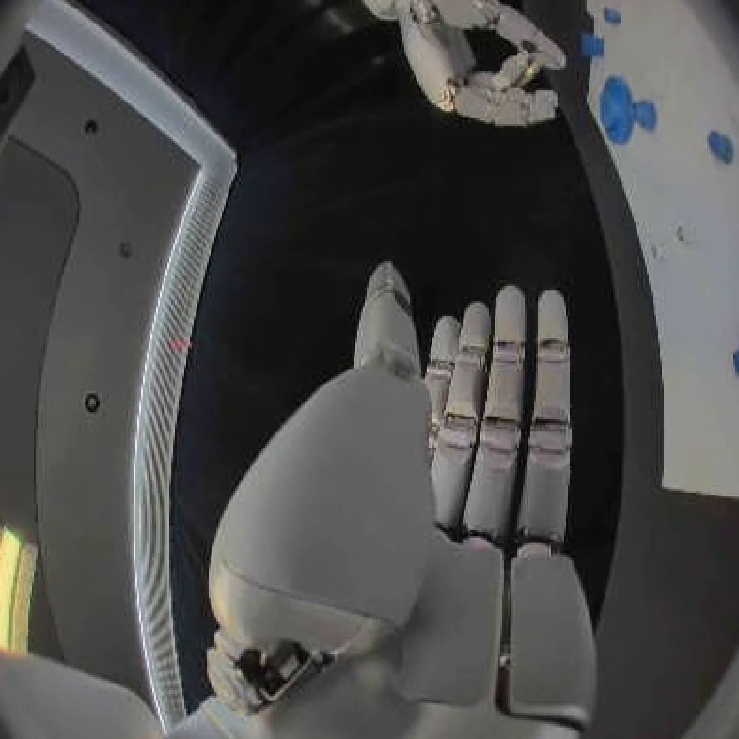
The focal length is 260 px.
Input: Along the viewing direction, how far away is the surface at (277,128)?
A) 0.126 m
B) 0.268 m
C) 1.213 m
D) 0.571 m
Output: C
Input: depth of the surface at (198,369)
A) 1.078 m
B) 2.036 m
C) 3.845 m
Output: A
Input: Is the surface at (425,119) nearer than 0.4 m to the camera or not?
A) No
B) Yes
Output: A
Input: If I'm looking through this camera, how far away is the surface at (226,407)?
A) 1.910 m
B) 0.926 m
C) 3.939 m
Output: B
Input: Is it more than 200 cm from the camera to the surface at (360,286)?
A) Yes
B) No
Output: B
